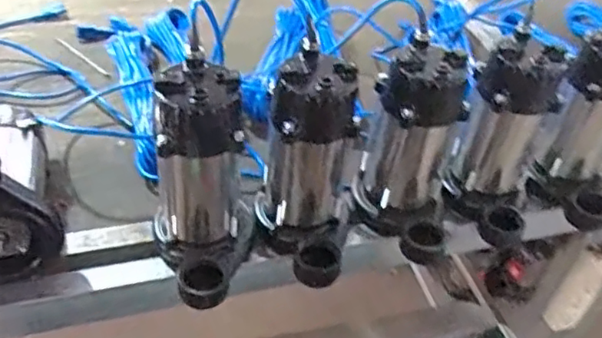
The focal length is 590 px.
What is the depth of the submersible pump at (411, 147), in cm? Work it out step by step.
Opposite edges: (430, 39), (400, 250)
True span ≈ 25.7 cm
Span in the image = √((430 − 400)² + (250 − 39)²) = 213 px
Depth = focal length × true span ÷ span in the image = 590 × 25.7 ÷ 213 = 71.2 cm
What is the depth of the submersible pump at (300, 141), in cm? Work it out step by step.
Opposite edges: (316, 39), (293, 273)
True span ≈ 26.8 cm
Span in the image = √((316 − 293)² + (273 − 39)²) = 235 px
Depth = focal length × true span ÷ span in the image = 590 × 26.8 ÷ 235 = 67.3 cm
